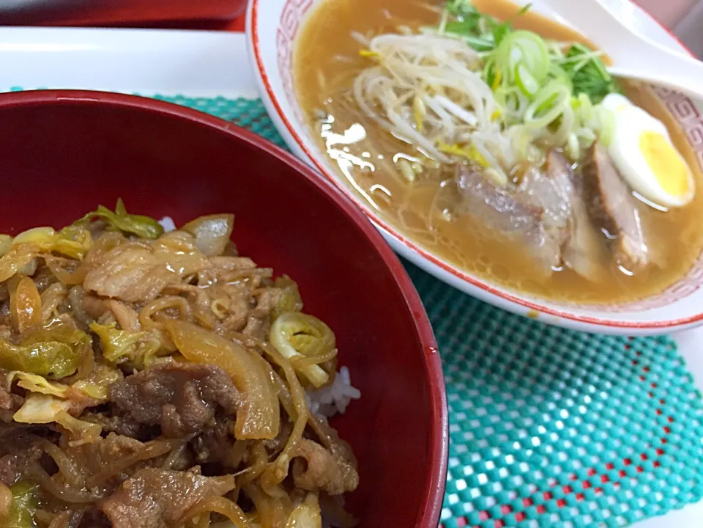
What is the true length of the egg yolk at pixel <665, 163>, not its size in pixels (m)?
About 0.030 metres.

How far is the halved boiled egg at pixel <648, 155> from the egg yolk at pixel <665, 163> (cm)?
About 0.9 centimetres.

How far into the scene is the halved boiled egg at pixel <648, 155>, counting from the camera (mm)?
About 323 millimetres.

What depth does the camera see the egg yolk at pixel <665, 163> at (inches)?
About 12.8 inches.

